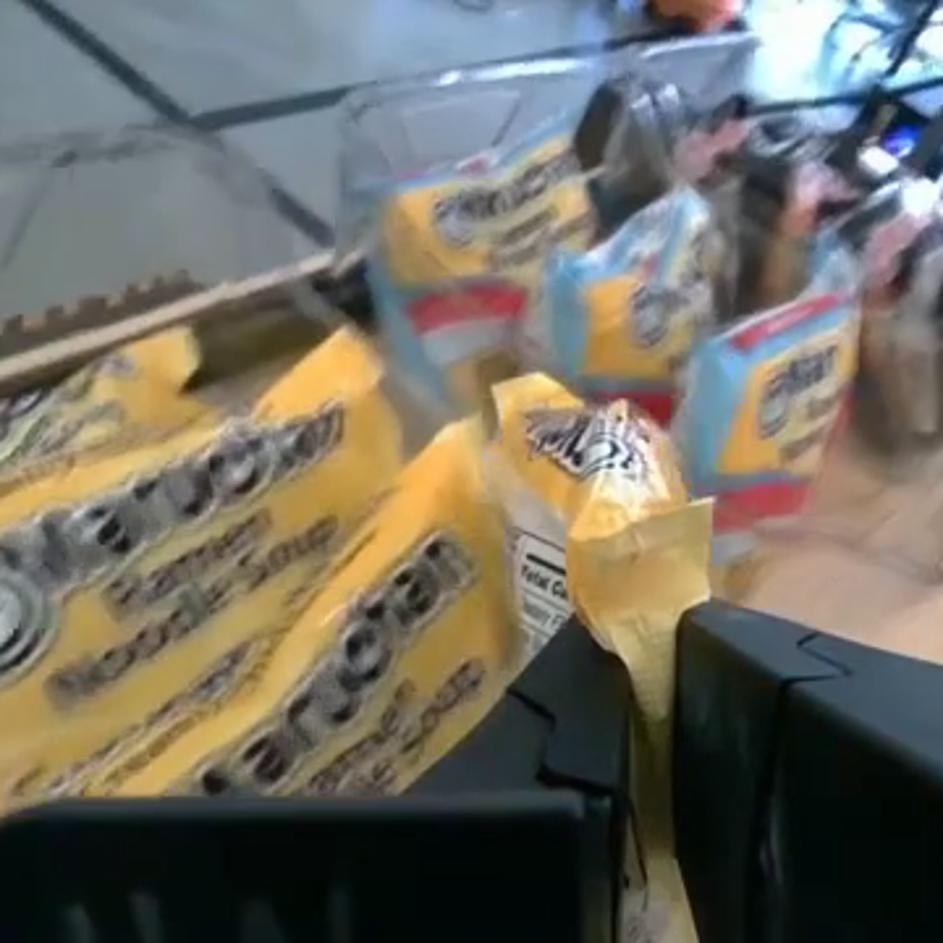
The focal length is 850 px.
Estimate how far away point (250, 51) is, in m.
2.396
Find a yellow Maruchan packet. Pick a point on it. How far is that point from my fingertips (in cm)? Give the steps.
Where the fingertips would meet: pixel (631, 628), depth ≈ 11.0 cm
Yellow Maruchan packet: pixel (11, 640), depth ≈ 15.5 cm
Ahead = object depth − fingertip depth = 15.5 − 11.0 = 4.5 cm
Right of the fingertips ≈ -11.0 cm
Down from the fingertips ≈ 1.0 cm
Straight-line distance = √(ahead² + right² + down²) = √(4.5² + (-11.0)² + 1.0²) = 11.9 cm
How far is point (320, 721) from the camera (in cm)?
15.5
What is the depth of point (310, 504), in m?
0.199
